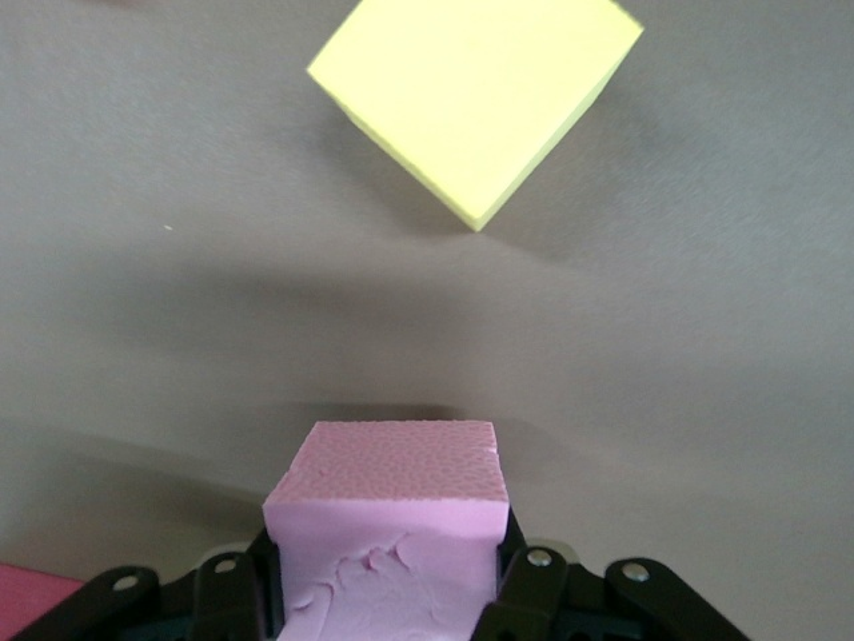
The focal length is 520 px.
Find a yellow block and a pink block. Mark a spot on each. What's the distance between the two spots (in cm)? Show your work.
Yellow block: at (467, 87), depth ≈ 13.1 cm
Pink block: at (387, 513), depth ≈ 11.9 cm
Gap in the image plane ≈ 10.6 cm
Depth gap = 13.1 - 11.9 = 1.2 cm
Straight-line distance = sqrt(gap in the image plane^2 + depth gap^2) = sqrt(10.6^2 + 1.2^2) = 10.7 cm
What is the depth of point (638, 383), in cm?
19.5
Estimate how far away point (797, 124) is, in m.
0.178
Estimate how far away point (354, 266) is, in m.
0.198
